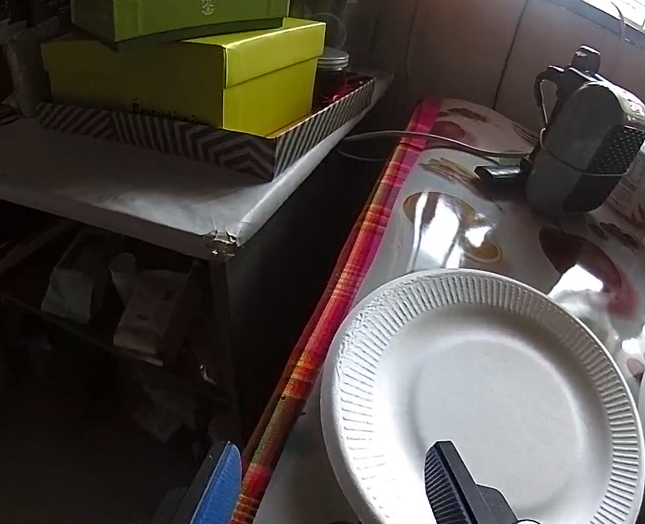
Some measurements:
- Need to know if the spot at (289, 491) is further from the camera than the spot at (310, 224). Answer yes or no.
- No
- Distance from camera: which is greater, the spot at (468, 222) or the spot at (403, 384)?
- The spot at (468, 222)
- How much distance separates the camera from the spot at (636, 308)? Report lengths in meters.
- 0.262 m
